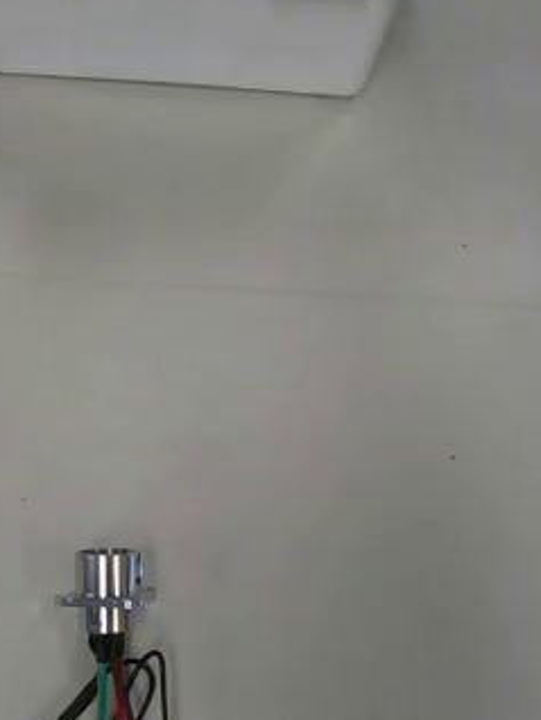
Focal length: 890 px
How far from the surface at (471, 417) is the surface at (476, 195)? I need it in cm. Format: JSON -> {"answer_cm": 14.4}
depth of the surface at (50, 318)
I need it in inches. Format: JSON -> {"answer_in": 17.1}
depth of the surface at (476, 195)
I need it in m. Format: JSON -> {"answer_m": 0.519}
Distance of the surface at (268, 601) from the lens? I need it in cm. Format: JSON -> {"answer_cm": 38.2}
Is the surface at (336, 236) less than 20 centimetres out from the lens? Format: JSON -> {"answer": false}
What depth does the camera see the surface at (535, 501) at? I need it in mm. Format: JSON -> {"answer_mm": 427}
